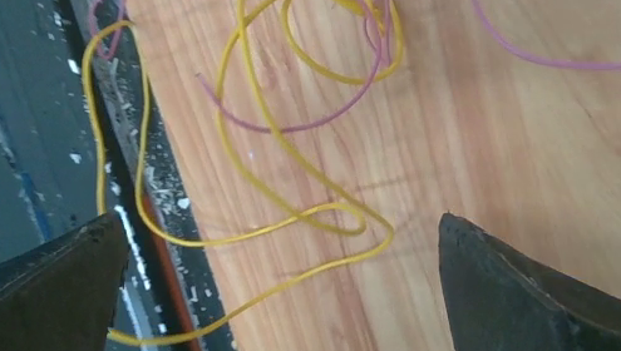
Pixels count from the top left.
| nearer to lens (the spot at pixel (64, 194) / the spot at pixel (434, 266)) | The spot at pixel (434, 266). |
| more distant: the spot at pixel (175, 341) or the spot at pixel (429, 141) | The spot at pixel (175, 341). |
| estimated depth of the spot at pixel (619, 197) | 16 cm. |
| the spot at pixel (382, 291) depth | 20 cm. |
